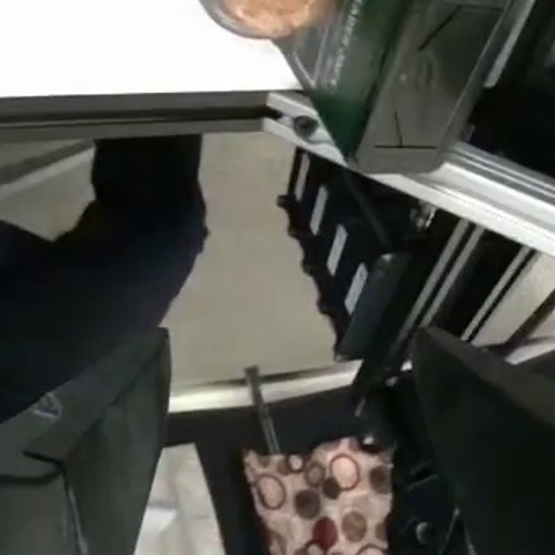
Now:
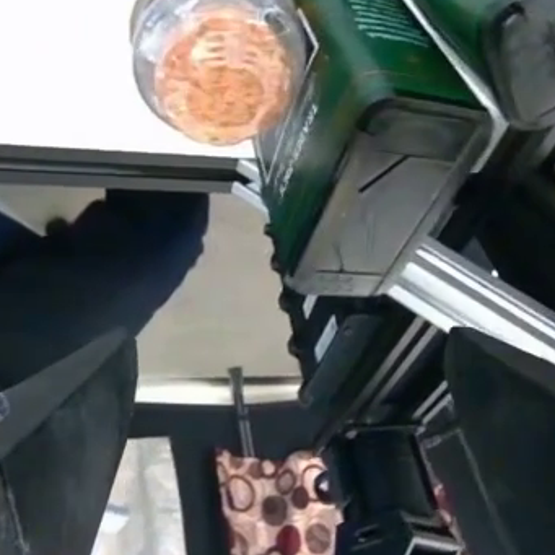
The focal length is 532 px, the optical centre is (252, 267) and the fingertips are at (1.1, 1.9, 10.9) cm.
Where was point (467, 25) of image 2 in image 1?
out of view
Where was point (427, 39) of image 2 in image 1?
out of view
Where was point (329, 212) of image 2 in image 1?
[389, 81]
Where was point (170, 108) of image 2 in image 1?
out of view
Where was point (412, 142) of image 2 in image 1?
out of view
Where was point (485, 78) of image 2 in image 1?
out of view
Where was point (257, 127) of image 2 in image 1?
[309, 12]
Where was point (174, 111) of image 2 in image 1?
[238, 1]
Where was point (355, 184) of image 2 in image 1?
[415, 42]
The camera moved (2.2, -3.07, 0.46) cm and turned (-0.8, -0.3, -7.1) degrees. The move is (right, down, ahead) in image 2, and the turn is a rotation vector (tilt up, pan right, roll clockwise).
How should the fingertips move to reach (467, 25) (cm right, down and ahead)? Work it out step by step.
Same point in image 1: out of view, so can't triangulate
Estimated depth ≈ 11.0 cm
Right of the camera = (x - centre x) × depth / focal length = (467 - 252) × 11.0 / 532 = 4.4 cm
Down from the camera = (y - centre y) × depth / focal length = (25 - 267) × 11.0 / 532 = -5.0 cm
Offset = (right, down, depth) - fingertips = (4.4, -5.0, 11.0) - (1.1, 1.9, 10.9) = (3.3, -6.9, 0.1) cm
Between the fingers? no
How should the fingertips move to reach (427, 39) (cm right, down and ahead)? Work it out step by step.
Same point in image 1: out of view, so can't triangulate
Estimated depth ≈ 12.4 cm
Right of the camera = (x - centre x) × depth / focal length = (427 - 252) × 12.4 / 532 = 4.1 cm
Down from the camera = (y - centre y) × depth / focal length = (39 - 267) × 12.4 / 532 = -5.3 cm
Offset = (right, down, depth) - fingertips = (4.1, -5.3, 12.4) - (1.1, 1.9, 10.9) = (3.0, -7.2, 1.5) cm
Between the fingers? no
